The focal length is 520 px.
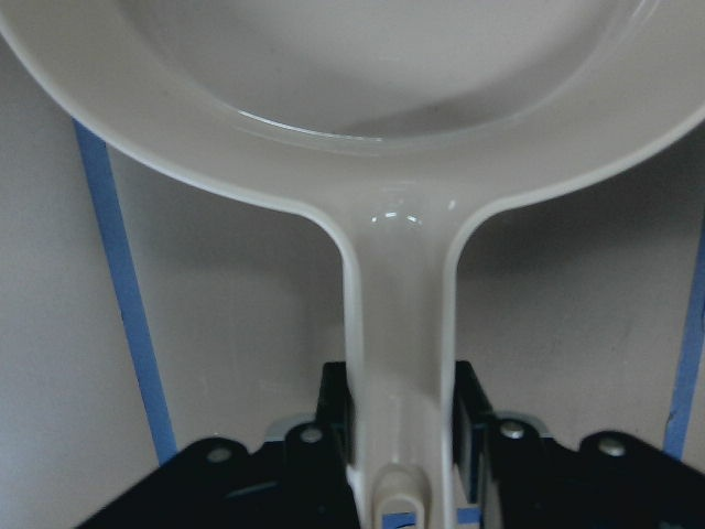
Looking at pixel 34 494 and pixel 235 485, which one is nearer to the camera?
pixel 235 485

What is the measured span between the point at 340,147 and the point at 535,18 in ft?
0.27

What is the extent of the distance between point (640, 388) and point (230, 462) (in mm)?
207

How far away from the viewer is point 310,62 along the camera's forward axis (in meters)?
0.18

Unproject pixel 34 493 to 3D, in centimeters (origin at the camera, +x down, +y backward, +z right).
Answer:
(11.0, -24.4, -15.6)

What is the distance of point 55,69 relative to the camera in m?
0.14

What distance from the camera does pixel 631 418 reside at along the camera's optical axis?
0.24 m

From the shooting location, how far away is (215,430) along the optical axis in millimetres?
236

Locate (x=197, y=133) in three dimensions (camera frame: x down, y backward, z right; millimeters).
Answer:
(-41, -163, -52)

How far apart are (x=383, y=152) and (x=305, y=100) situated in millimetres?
34

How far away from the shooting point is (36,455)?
0.777 ft

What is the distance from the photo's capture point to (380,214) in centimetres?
14.7

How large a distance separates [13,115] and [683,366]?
29.4 centimetres

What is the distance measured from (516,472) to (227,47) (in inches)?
6.26

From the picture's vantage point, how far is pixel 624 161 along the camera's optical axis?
13.9cm

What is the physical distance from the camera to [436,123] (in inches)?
7.48

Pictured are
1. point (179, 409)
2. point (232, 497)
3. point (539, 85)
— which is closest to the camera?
point (232, 497)

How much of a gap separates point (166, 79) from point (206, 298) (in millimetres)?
86

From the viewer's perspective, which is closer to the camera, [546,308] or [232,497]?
[232,497]

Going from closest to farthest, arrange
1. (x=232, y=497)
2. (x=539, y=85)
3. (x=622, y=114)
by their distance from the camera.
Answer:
(x=232, y=497), (x=622, y=114), (x=539, y=85)

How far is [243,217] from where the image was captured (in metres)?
0.20

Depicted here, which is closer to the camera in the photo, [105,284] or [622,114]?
[622,114]

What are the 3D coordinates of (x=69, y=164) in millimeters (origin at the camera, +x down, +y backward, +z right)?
(-37, -193, -110)
